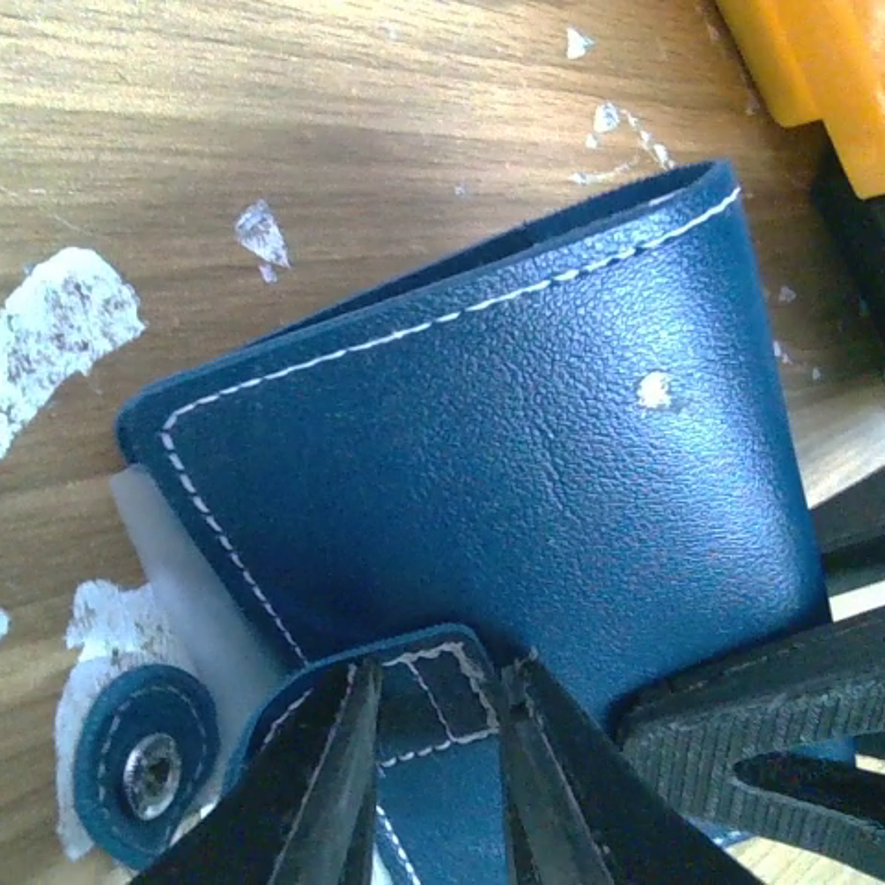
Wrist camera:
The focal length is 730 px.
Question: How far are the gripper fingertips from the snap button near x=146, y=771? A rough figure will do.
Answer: Approximately 4 centimeters.

